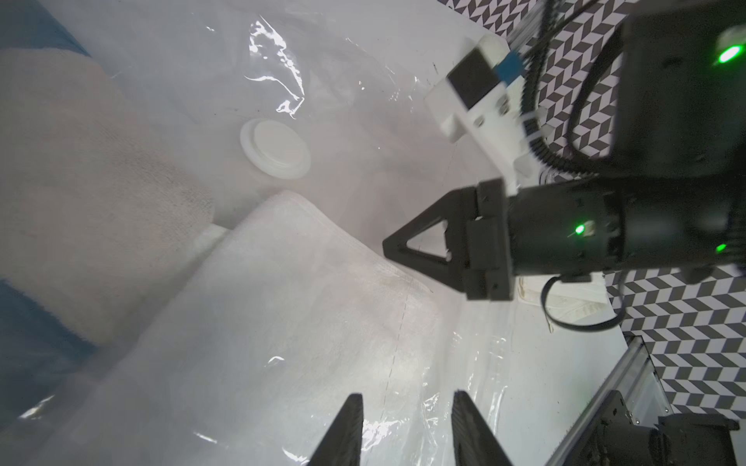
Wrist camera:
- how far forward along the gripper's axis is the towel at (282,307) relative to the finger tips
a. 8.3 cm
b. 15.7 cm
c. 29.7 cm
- a
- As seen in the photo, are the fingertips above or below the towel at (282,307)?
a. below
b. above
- a
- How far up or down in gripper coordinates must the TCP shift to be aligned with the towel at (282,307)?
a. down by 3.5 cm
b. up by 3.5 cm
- a
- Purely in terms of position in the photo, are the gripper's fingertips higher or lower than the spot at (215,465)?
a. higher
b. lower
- a
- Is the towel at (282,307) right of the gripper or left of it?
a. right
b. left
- b
